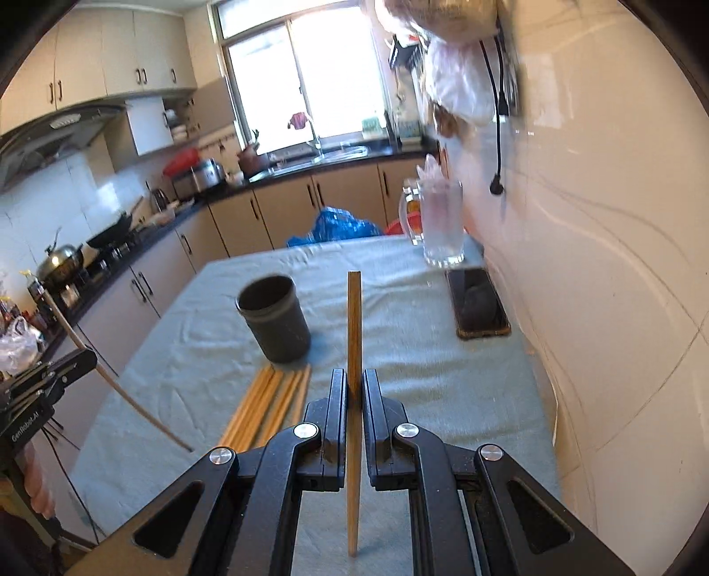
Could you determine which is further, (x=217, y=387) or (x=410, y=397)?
(x=217, y=387)

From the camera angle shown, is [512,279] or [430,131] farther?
[430,131]

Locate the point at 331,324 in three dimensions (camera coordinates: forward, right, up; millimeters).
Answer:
(417, -27, -28)

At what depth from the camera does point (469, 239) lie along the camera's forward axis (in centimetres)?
54.8

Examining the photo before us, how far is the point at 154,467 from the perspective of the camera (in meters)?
0.24

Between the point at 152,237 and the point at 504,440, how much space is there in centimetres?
151.9

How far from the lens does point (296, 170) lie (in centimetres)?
137.7

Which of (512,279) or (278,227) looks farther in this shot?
(278,227)

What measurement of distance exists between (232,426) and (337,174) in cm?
136.4

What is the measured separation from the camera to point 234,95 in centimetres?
150.6

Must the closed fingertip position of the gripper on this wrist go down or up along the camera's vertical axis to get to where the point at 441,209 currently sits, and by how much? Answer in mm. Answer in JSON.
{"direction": "up", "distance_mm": 200}

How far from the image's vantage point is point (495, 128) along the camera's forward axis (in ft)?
1.59

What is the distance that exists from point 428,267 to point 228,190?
147.5 cm

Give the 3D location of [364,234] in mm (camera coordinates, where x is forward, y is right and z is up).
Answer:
(824, 46, 221)

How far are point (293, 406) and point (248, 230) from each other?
5.044ft

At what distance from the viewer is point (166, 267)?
116.6 centimetres

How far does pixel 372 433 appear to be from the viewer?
0.08 metres

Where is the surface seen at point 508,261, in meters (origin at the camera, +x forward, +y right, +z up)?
(0.613, 0.410, 0.116)

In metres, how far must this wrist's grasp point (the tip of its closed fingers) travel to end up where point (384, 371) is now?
0.21

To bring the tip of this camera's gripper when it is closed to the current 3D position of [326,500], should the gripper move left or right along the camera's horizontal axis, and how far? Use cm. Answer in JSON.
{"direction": "left", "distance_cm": 2.3}

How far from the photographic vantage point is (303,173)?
1.36 metres

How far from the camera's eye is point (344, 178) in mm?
1362

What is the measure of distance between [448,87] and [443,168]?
0.73m

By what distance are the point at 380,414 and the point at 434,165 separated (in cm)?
121.2

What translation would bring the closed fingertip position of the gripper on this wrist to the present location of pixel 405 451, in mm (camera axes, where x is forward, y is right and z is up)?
(-58, 15, -6)

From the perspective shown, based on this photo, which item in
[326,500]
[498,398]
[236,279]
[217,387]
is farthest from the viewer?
[236,279]

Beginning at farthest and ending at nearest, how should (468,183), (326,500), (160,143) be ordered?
(160,143), (468,183), (326,500)
